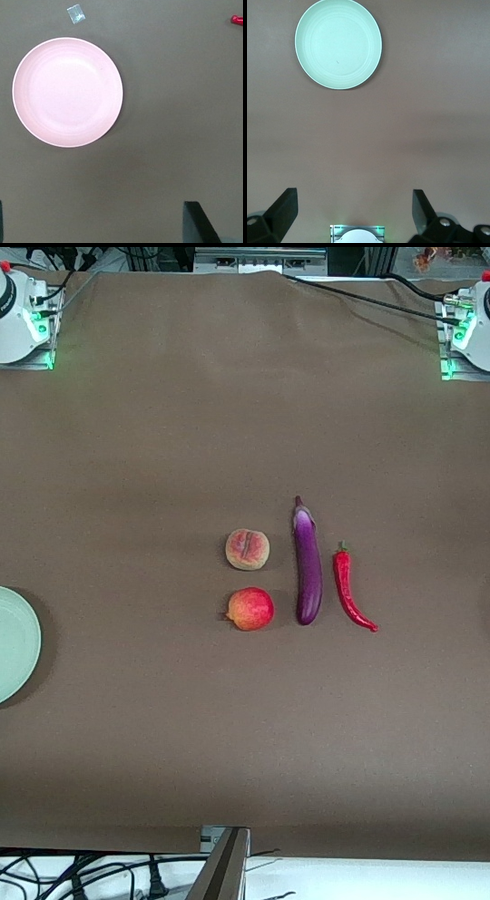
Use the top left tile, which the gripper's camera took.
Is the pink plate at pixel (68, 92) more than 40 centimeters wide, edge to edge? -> nope
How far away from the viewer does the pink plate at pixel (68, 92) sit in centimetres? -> 56.1 centimeters
